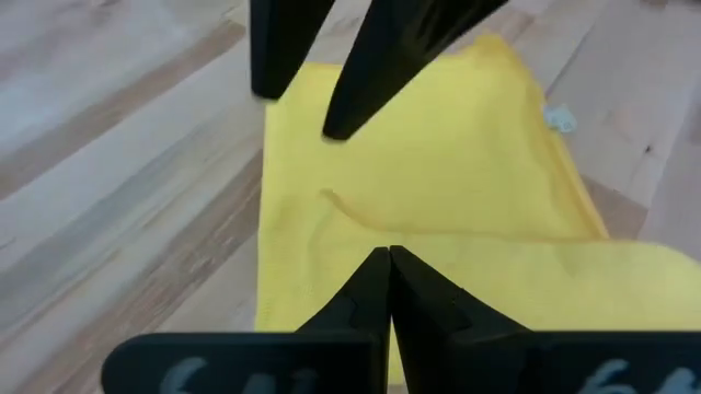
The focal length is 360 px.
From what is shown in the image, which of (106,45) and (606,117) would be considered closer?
(606,117)

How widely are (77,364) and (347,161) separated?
175mm

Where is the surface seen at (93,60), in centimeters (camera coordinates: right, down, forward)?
(-20.1, -10.9, 27.1)

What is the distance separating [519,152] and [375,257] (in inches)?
7.16

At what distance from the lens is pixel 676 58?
289 millimetres

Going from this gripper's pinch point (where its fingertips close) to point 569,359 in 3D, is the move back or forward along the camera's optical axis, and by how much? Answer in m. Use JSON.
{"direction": "back", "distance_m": 0.075}

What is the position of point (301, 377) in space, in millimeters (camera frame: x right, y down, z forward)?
(-5, 18, 36)

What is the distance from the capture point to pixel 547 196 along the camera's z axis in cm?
21.9

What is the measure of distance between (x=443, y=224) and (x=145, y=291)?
0.17 metres

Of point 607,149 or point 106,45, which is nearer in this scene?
point 607,149

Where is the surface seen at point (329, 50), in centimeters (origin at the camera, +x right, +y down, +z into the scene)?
(-2.0, -12.0, 28.3)

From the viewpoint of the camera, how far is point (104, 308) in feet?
0.59

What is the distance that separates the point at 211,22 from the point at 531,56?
267mm

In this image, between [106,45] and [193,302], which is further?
[106,45]

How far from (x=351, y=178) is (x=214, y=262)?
0.305 ft

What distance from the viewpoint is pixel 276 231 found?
0.20 m

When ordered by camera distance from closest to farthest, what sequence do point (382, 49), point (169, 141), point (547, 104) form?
point (382, 49)
point (169, 141)
point (547, 104)

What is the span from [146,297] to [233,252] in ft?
0.16

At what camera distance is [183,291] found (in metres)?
0.18

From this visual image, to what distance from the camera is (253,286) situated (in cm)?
18.7

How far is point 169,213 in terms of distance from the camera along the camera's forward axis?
0.21m

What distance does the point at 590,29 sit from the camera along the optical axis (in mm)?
306

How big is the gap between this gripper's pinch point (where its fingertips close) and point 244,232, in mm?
118

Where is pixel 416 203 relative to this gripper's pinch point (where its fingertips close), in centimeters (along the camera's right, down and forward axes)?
(2.8, -1.8, 10.5)

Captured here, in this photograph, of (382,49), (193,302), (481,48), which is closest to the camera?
(382,49)

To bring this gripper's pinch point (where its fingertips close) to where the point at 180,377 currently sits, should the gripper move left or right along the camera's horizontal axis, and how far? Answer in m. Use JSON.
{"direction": "left", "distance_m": 0.028}

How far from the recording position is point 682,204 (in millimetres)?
218
